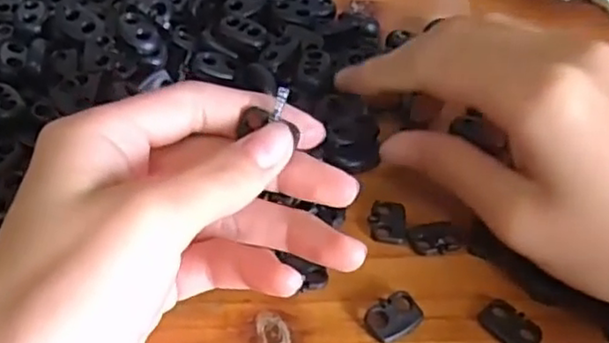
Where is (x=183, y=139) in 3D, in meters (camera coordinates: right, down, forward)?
(-0.036, -0.009, 0.201)

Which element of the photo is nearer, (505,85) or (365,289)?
(505,85)

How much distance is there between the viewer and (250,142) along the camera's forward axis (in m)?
0.19

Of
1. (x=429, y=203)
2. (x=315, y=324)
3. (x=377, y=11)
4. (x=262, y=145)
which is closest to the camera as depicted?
(x=262, y=145)

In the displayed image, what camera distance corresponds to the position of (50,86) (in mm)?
254

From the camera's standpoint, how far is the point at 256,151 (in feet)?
0.63

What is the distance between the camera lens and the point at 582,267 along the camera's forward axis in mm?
196

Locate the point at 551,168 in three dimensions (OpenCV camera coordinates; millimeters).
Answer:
(68, -1, 194)

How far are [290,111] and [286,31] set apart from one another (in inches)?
3.99

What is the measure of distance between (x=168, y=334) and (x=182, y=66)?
4.55 inches

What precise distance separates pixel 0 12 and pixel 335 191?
0.19m

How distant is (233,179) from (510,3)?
0.23m

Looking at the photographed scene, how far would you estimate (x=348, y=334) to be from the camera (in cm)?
21.1

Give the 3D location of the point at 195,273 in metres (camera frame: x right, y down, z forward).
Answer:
(-0.032, 0.030, 0.195)

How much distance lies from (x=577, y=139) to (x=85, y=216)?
5.11 inches

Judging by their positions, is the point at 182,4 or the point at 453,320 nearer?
the point at 453,320

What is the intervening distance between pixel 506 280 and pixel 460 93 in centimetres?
6.6

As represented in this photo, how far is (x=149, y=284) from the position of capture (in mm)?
158

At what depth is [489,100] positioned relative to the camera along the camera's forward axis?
204 mm

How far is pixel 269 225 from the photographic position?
0.654 feet

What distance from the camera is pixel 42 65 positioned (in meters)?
0.26

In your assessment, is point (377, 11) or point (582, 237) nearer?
point (582, 237)

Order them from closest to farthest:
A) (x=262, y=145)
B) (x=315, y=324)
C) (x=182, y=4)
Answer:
(x=262, y=145), (x=315, y=324), (x=182, y=4)
